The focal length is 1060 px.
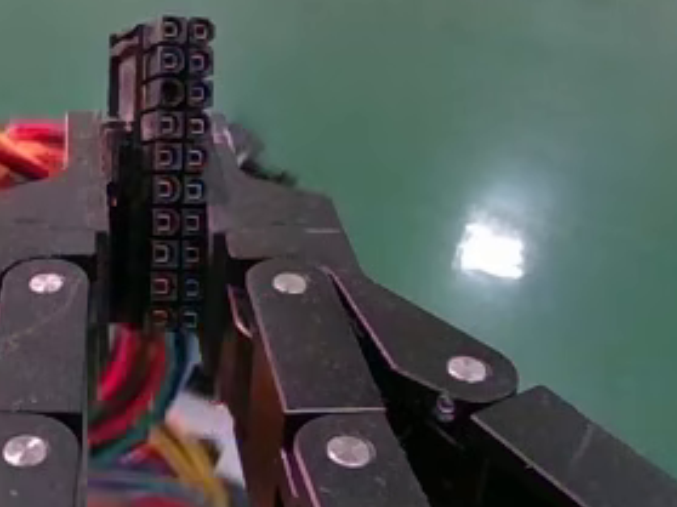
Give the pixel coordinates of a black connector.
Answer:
(161, 163)

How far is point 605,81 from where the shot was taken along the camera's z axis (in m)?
3.025

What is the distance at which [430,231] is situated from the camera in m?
2.279

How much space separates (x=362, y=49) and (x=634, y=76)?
29.84 inches

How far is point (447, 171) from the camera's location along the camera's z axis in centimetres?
247.2

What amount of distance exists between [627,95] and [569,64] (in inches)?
6.72

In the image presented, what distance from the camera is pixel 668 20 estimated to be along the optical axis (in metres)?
3.442

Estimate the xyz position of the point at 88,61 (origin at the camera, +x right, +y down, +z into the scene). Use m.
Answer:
(-0.590, -0.455, 2.455)

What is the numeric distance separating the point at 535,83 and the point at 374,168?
70.5 cm

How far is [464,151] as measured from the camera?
8.420ft

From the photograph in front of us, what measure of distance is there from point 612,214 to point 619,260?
17.2cm

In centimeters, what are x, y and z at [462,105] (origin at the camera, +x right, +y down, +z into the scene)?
(29.0, -36.8, 272.8)

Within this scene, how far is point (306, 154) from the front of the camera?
2.385 m

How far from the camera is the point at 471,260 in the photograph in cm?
223.7

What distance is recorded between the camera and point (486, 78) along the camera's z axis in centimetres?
286.7
